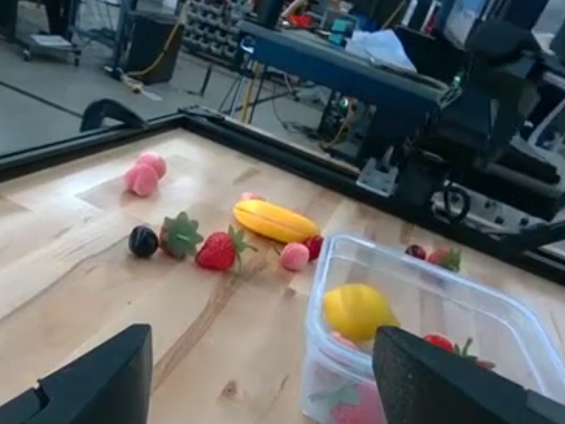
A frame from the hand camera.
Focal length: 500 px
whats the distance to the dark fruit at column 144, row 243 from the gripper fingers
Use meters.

approximately 0.335 m

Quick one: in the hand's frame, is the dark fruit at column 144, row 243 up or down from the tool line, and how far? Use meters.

down: 0.080 m

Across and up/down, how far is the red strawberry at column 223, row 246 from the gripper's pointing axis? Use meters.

left: 0.008 m, down: 0.087 m

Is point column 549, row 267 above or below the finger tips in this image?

above

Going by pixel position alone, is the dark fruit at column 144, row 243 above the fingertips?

yes

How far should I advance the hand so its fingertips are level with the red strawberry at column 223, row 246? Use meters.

approximately 0.330 m

